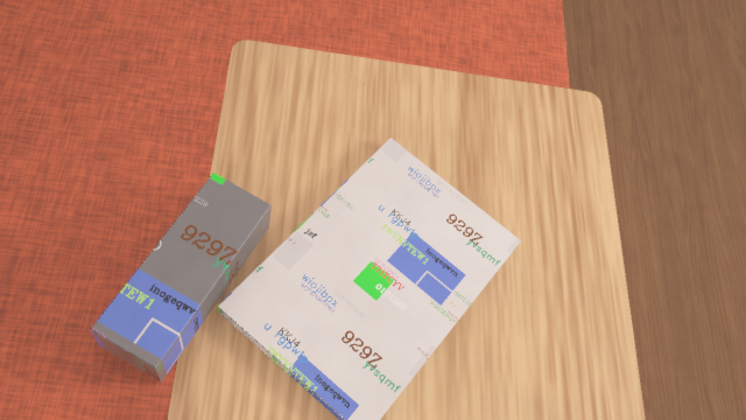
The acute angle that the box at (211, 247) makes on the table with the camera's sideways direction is 62 degrees.
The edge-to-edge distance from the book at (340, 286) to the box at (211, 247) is 4 millimetres.
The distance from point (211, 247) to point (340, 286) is 98 millimetres.
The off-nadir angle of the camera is 29 degrees.
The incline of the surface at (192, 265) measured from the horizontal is 0 degrees.
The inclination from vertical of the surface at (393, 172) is 90 degrees.
